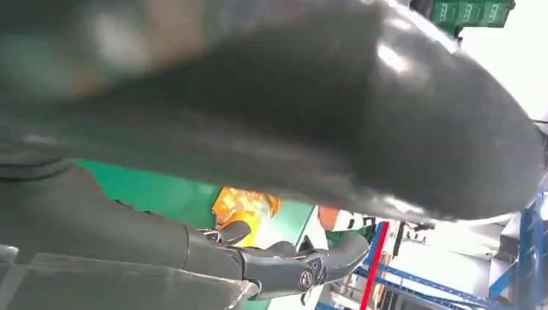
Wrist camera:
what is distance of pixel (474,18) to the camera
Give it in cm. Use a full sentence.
In this image, the depth of pixel (474,18) is roughly 283.2 cm.

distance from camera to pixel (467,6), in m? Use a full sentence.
Seen from the camera, pixel (467,6) lies at a depth of 2.769 m.

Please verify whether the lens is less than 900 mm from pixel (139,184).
Yes.

